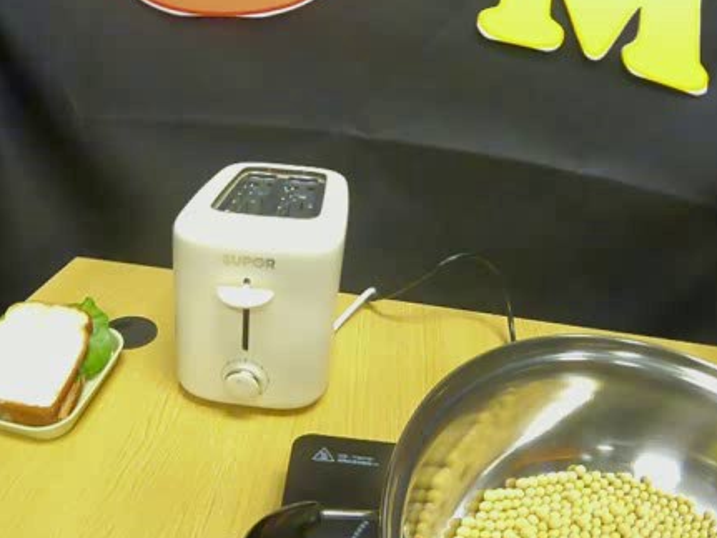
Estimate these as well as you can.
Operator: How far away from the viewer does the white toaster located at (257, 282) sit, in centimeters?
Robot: 34.1 cm
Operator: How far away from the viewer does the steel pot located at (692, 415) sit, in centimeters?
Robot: 23.4 cm
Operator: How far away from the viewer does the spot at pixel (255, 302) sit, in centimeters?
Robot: 33.7 cm
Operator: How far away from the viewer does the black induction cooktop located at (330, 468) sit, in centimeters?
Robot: 29.1 cm
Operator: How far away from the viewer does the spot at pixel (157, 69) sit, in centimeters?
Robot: 56.3 cm
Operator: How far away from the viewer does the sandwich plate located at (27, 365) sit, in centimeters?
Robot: 32.9 cm
